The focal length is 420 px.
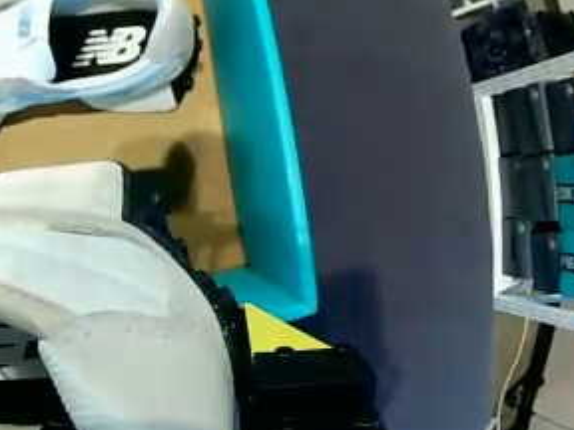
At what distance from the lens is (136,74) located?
0.821 ft

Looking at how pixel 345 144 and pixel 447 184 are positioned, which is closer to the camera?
pixel 345 144

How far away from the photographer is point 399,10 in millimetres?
437

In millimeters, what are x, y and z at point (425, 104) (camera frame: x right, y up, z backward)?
(162, 120, -451)

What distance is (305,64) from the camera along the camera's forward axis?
400 millimetres

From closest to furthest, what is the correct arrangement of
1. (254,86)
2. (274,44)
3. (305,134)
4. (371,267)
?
(274,44) < (254,86) < (305,134) < (371,267)

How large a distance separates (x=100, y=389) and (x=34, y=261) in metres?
0.03

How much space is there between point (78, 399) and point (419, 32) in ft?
1.63

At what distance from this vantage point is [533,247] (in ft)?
4.12

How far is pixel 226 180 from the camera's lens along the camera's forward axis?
0.37 m

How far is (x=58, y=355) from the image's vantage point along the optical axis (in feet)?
0.21

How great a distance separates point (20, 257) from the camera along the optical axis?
6.9 centimetres

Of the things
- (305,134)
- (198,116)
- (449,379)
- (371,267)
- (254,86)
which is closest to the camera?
(254,86)

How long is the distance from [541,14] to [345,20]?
1321mm

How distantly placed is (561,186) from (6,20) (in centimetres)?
138.8

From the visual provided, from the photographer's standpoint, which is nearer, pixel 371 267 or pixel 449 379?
pixel 371 267

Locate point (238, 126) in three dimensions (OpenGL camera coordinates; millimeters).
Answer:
(-38, 69, -321)

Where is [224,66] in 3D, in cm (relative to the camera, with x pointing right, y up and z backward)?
(-4.9, 12.0, -32.2)

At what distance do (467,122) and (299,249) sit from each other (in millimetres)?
335

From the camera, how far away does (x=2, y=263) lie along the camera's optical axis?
6.6cm

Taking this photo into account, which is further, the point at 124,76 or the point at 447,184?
the point at 447,184

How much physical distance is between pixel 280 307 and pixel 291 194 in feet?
0.23

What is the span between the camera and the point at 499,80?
1249mm
